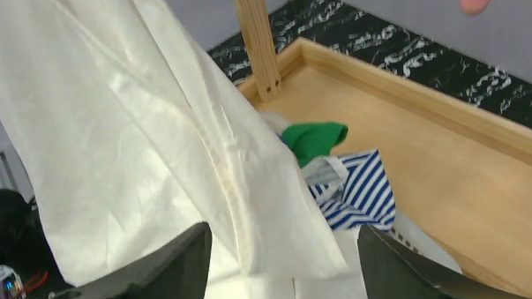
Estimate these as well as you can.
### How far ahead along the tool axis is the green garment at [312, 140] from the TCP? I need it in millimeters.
237mm

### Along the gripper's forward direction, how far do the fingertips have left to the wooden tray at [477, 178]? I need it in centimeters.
24.2cm

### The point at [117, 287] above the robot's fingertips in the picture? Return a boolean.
false

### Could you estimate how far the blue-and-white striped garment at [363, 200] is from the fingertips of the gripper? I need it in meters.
0.222m

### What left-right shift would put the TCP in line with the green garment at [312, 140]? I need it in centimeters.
right 3.6cm

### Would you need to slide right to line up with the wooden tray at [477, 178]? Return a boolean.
true

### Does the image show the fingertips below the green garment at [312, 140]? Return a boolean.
true

